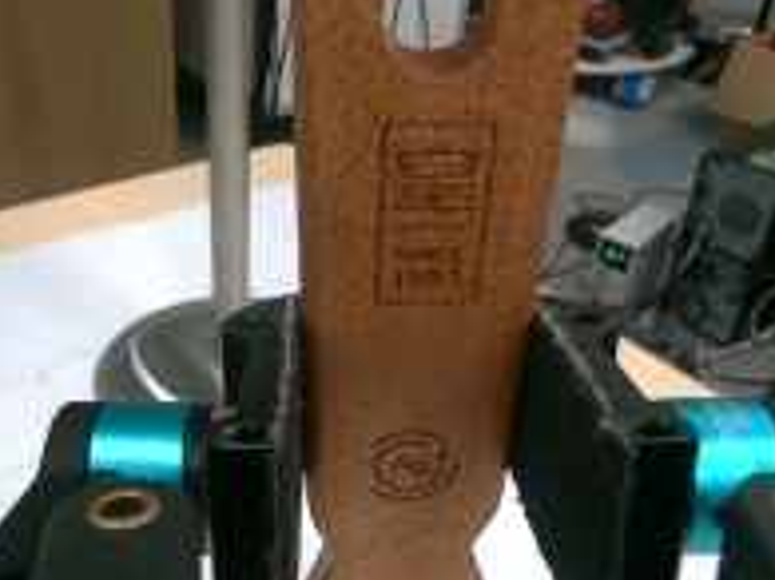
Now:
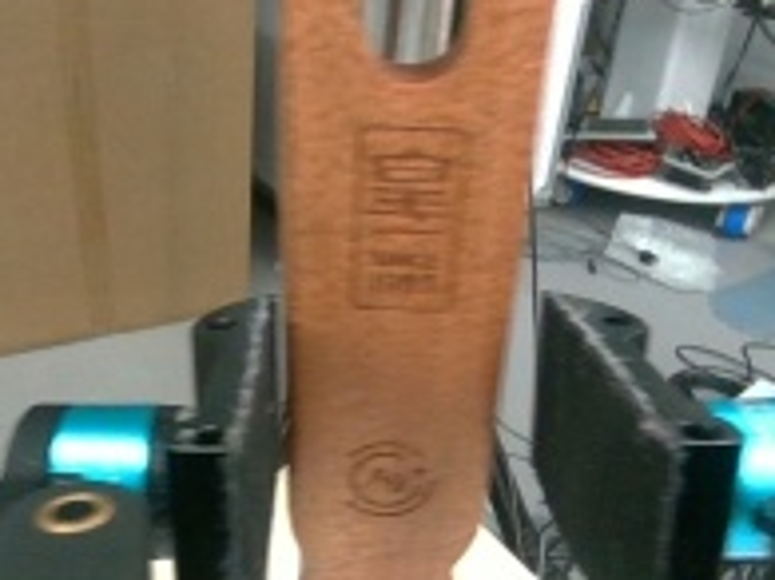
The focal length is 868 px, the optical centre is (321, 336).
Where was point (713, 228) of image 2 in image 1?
[611, 98]
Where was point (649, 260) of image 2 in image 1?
hidden
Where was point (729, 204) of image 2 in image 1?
[624, 74]
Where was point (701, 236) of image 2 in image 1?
[600, 105]
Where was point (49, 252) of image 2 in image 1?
out of view
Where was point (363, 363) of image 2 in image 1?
moved
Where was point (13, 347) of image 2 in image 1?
out of view
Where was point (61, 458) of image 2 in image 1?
on the gripper
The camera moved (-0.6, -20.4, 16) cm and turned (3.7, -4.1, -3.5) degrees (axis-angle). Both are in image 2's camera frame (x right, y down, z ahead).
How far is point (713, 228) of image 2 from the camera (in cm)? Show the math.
Match in image 1: (611, 98)
Lens distortion: small
With the camera's turn undone = (611, 98) rotated by (-3.7, 4.1, 3.5) degrees = (689, 172)
Parallax in y = 172 − 228 = -56 px
Pixels from centre = 172 − 336 = -164 px
Depth = (focal length × move down − pixels from centre × move ahead) ÷ parallax = (868 × (-20.4) − (-164) × 16) ÷ (-56) = (-17707.2 − (-2624)) ÷ (-56) = -15083.2 ÷ (-56) = 269.3 cm
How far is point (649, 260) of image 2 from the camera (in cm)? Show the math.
Match in image 1: hidden, so can't triangulate
Depth ≈ 245.5 cm
